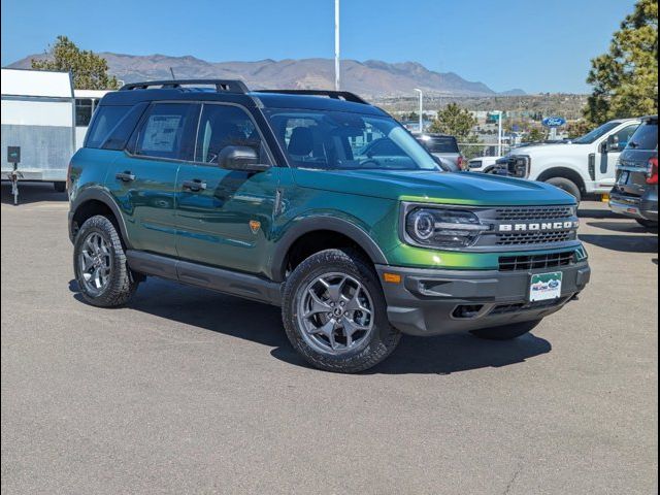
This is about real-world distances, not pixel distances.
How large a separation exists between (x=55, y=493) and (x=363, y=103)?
4.46 metres

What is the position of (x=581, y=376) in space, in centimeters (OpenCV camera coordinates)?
(168, 87, 540)

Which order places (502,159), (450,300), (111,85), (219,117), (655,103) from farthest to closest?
1. (111,85)
2. (655,103)
3. (502,159)
4. (219,117)
5. (450,300)

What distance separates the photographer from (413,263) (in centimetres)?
490

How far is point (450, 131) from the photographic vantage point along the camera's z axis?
2266 inches

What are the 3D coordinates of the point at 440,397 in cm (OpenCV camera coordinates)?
(67, 91, 487)

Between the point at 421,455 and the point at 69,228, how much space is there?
16.2 feet

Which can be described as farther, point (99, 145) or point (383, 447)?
point (99, 145)

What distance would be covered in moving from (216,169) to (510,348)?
263 centimetres

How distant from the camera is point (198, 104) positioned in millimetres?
6465

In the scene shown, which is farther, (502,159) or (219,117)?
(502,159)

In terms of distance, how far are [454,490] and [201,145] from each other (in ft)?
12.1

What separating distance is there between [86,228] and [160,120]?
49.6 inches

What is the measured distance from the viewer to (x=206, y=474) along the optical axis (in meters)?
3.67

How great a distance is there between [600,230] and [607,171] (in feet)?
9.19

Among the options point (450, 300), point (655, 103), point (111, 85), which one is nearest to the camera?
point (450, 300)

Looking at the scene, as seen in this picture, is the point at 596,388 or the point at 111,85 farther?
the point at 111,85

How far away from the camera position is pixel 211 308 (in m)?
7.35

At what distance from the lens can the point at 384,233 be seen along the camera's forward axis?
5016 mm

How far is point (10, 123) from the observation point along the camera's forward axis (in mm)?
20094

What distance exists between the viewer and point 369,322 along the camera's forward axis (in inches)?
205

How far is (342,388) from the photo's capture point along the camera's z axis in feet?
16.4

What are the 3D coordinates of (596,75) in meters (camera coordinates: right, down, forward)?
(10.97, -7.06, 33.12)
